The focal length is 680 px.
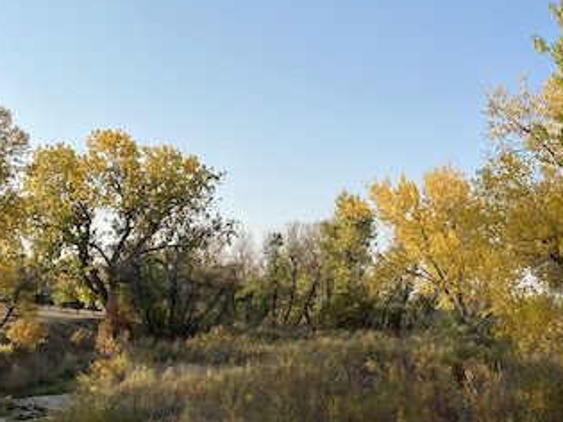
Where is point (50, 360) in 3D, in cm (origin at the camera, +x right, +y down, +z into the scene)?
(-811, 534, 2708)

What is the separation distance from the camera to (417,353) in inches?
654

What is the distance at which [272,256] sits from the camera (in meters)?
43.1

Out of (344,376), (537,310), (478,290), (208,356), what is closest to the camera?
(537,310)

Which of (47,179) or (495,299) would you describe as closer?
(495,299)

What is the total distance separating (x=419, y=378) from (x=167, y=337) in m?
25.2

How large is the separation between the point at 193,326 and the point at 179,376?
20.6m

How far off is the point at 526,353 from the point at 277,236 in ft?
98.4

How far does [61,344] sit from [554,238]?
81.6ft

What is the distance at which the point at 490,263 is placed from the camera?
1314cm

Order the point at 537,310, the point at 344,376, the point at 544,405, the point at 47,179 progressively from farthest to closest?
the point at 47,179 → the point at 344,376 → the point at 537,310 → the point at 544,405

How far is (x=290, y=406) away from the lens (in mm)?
11253

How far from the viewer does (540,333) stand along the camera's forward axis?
37.3 ft

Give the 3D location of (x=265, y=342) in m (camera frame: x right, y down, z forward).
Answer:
(-0.51, 5.56, 30.06)

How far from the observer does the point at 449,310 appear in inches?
1102

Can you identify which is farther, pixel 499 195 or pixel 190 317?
pixel 190 317

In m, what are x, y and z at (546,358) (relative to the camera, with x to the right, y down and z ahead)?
(5.19, 2.91, 12.89)

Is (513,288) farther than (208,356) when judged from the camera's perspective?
No

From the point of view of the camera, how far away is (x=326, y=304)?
4222cm

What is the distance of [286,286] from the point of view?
43.4 metres

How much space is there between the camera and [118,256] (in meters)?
35.0

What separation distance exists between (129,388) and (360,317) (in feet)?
92.6

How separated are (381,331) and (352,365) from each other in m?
20.9
